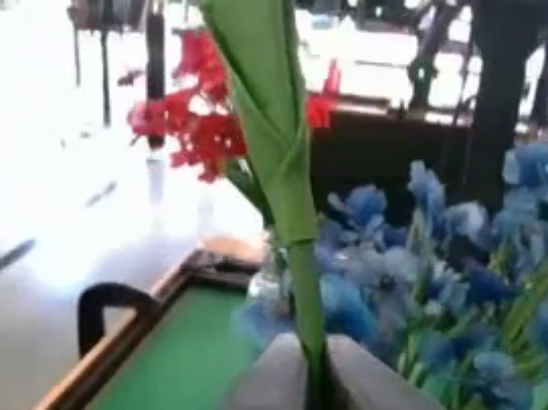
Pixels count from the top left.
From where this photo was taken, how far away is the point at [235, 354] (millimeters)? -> 739 millimeters
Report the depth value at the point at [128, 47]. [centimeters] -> 443.7 centimeters
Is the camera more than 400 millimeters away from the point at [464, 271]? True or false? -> false
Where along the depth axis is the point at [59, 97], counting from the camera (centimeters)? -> 467.5 centimeters
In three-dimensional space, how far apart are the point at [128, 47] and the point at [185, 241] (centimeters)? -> 190.1 centimeters
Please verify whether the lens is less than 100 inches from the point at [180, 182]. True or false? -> false
